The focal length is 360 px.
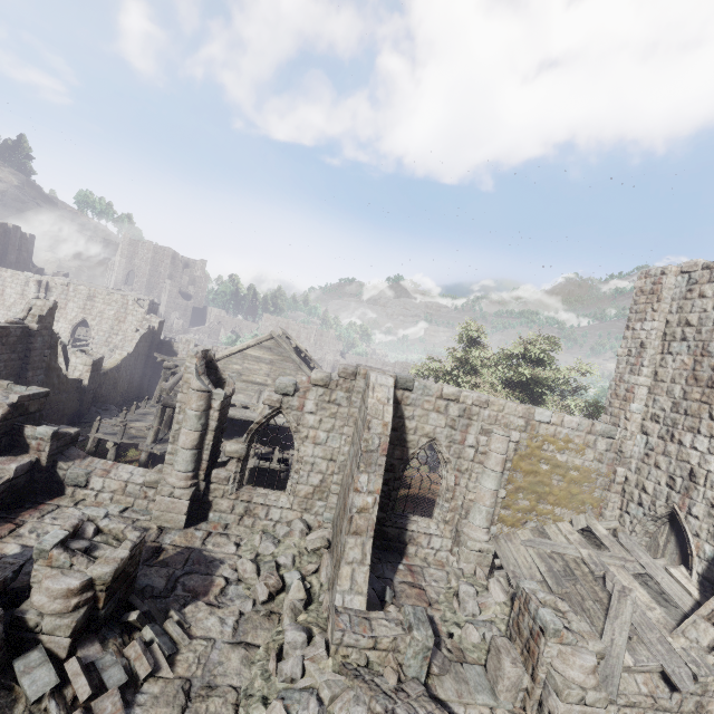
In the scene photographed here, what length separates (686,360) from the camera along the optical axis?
11562 mm

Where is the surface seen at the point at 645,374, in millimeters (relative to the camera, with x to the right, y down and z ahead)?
(10218, 613, 12648)

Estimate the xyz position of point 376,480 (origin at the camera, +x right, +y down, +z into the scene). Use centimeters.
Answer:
(50, 319, 923)

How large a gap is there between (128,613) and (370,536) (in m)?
5.22

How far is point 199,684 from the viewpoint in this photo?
262 inches

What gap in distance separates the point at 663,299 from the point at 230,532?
54.7 feet

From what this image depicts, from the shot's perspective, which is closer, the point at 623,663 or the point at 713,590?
the point at 623,663

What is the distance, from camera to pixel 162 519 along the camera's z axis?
10.9 metres

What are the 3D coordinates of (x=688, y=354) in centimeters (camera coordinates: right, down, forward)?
(1072, -9, 1153)

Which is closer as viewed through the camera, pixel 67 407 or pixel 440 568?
pixel 440 568

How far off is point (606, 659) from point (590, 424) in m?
6.95

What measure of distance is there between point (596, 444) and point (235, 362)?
673 inches

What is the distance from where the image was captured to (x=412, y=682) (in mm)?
7125

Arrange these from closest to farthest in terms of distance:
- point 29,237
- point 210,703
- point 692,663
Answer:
1. point 210,703
2. point 692,663
3. point 29,237

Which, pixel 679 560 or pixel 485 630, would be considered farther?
pixel 679 560

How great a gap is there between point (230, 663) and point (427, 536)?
289 inches

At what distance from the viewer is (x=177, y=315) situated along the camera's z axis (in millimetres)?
78312

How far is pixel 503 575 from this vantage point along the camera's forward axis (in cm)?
1120

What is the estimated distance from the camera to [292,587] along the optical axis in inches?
358

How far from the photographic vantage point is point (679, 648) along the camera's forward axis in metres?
8.47

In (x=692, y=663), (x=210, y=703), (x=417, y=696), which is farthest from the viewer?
(x=692, y=663)

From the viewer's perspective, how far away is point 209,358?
40.1ft

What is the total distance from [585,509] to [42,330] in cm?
2647
